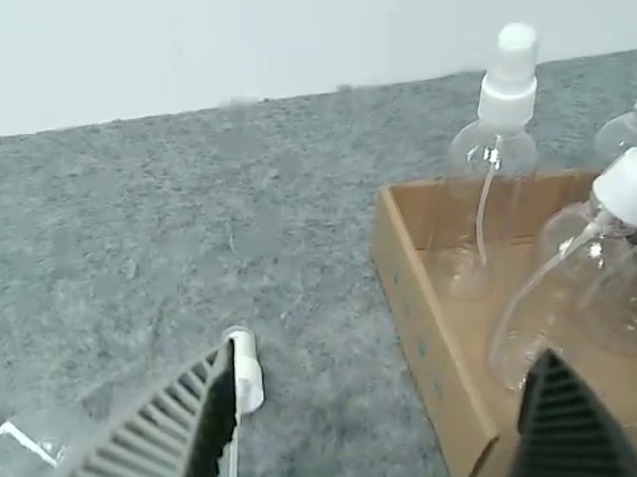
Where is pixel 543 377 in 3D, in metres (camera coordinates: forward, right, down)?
(0.109, 0.043, 0.026)

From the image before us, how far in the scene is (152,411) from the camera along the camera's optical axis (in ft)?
0.318

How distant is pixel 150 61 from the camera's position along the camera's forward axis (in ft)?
1.532

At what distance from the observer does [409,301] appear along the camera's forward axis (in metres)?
0.279

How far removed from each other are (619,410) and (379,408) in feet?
0.368

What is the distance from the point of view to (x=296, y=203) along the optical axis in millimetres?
398

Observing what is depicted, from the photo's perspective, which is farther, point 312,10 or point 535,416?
point 312,10

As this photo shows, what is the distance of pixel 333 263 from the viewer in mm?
348

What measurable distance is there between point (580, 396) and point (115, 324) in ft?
0.854

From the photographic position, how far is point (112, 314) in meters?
0.315

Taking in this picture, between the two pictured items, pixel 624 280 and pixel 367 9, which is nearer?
pixel 624 280

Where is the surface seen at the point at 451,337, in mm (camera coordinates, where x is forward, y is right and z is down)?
(236, 55, 41)

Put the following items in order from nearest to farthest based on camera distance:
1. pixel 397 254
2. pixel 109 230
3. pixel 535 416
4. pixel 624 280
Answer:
pixel 535 416, pixel 624 280, pixel 397 254, pixel 109 230

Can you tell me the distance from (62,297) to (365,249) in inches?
7.18

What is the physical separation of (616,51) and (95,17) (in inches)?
19.90

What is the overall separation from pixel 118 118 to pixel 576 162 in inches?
14.77

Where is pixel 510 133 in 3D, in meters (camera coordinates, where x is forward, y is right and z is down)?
(0.259, 0.085, -0.046)

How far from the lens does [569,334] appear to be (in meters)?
0.302

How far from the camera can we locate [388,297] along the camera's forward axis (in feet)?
1.045

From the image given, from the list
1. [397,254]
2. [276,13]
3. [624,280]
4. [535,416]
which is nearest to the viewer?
[535,416]

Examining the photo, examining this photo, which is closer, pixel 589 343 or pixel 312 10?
pixel 589 343

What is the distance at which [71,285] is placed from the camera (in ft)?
1.091

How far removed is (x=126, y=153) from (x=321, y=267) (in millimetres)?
202
